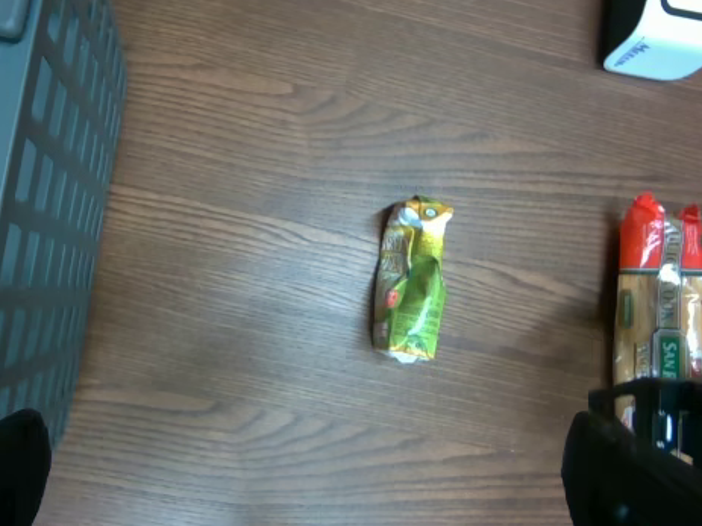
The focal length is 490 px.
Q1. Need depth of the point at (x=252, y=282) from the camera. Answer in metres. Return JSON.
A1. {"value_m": 0.417}

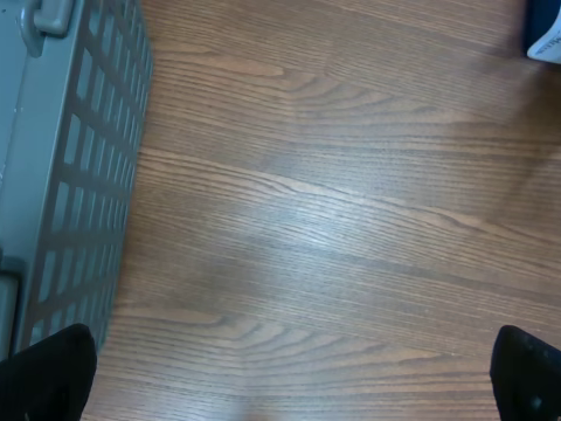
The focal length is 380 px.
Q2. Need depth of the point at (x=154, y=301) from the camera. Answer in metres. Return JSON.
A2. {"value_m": 0.406}

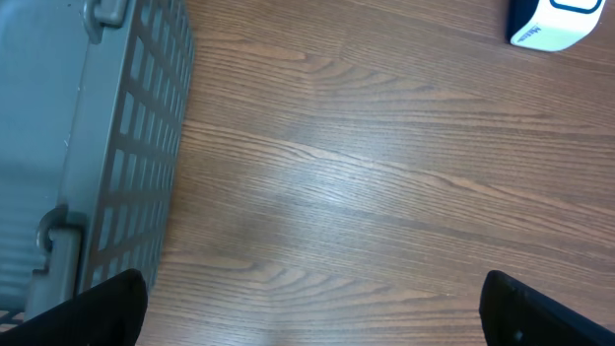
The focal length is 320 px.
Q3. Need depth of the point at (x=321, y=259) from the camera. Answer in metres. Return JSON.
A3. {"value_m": 0.418}

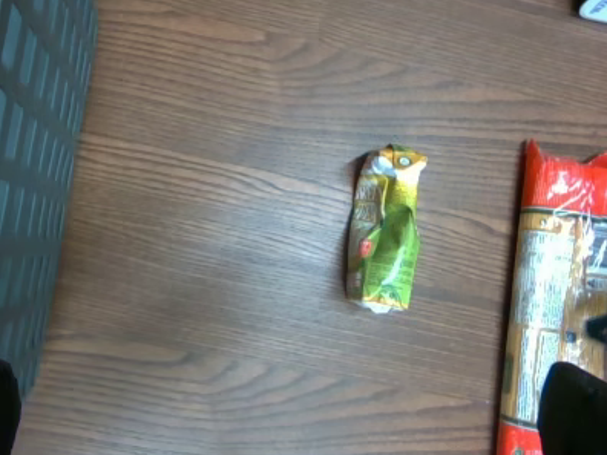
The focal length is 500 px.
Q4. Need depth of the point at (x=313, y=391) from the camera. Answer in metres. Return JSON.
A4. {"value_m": 0.427}

